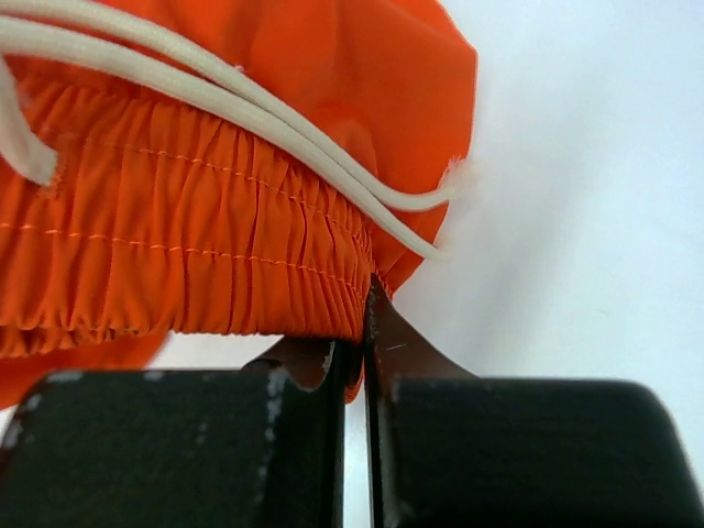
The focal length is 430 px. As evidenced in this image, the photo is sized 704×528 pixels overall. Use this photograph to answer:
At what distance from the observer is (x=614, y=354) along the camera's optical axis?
236mm

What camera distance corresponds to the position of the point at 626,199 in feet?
0.856

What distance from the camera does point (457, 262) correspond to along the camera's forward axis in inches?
10.19

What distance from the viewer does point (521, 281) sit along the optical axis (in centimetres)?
25.2

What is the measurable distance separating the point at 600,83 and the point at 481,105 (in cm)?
8.3

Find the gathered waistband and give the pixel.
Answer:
(187, 242)

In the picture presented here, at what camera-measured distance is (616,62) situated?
0.290 metres

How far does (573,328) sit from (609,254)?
0.169ft

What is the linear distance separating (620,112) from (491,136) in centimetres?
8.8

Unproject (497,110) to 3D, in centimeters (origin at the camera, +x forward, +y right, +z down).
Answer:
(28.6, 9.9, -11.0)

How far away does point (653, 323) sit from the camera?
0.239 metres

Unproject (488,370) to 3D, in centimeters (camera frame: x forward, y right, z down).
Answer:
(23.9, 7.7, 5.3)

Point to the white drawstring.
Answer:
(275,127)

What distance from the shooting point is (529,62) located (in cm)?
29.5

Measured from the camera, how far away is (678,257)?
248 millimetres
